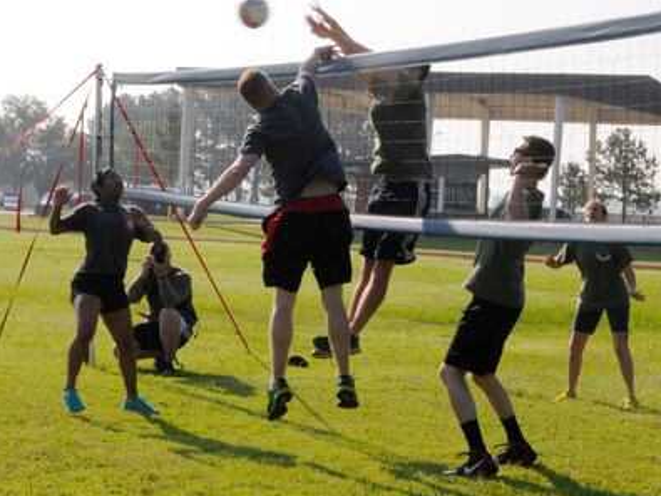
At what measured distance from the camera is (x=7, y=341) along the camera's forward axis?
1511 cm

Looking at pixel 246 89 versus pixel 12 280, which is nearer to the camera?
pixel 246 89

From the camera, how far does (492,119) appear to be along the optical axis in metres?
10.5

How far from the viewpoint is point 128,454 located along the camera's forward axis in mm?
8867

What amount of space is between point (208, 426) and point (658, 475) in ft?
11.1

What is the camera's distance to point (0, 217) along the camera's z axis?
7158 centimetres

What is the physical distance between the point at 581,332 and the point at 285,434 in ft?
11.4

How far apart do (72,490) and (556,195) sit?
164 inches

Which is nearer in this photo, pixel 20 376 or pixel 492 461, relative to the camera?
pixel 492 461

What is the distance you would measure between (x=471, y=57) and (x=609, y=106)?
1110 mm

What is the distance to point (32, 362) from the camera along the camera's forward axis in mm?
13267

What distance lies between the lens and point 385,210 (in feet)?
34.6

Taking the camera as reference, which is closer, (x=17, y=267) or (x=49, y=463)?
(x=49, y=463)

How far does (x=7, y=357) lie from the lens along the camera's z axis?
536 inches

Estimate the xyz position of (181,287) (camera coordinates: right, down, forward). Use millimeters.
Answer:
(-1458, 382, 13290)

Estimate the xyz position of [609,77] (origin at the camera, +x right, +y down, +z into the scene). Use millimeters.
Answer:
(2010, -1222, 9319)

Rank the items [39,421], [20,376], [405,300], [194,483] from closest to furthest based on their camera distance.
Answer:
1. [194,483]
2. [39,421]
3. [20,376]
4. [405,300]

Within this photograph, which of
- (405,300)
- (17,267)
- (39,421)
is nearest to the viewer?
(39,421)

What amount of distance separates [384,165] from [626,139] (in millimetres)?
2076

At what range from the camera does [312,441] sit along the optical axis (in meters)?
9.63

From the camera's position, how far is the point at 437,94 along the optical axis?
422 inches

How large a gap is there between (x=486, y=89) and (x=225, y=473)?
12.4 ft

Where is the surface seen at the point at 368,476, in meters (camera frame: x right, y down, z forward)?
(0.25, 1.45, 8.48)
